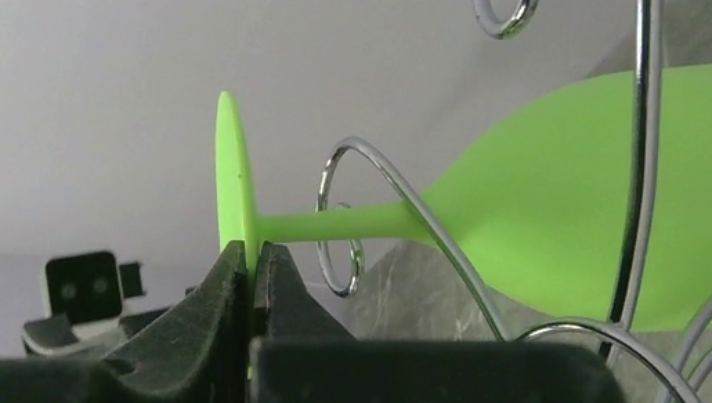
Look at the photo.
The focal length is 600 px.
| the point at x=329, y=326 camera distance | 4 inches. |
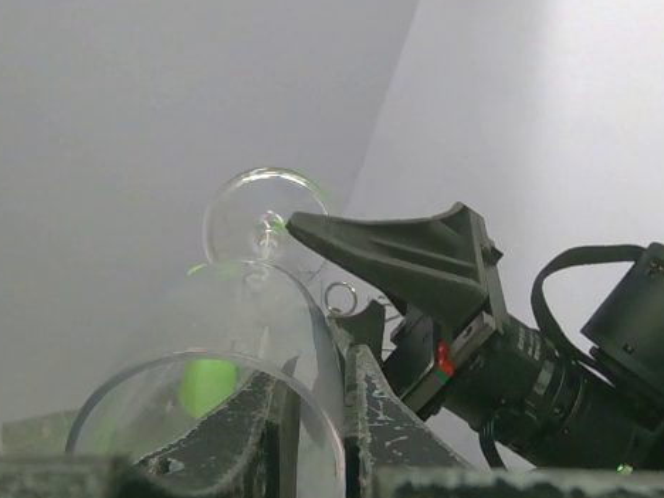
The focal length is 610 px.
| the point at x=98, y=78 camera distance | 28 inches. |
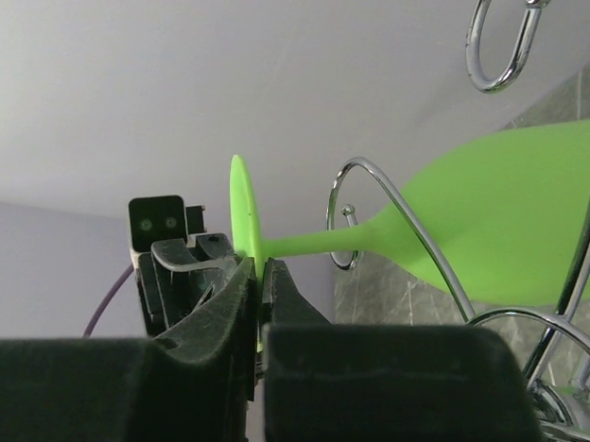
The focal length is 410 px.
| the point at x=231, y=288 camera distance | 4 inches. |
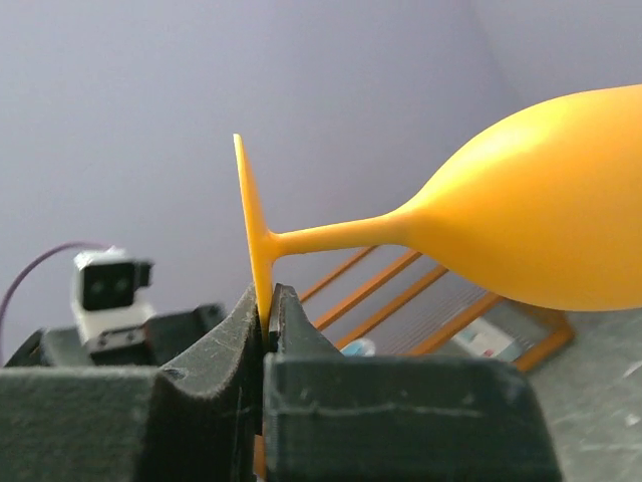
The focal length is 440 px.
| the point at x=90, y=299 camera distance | 12 inches. |
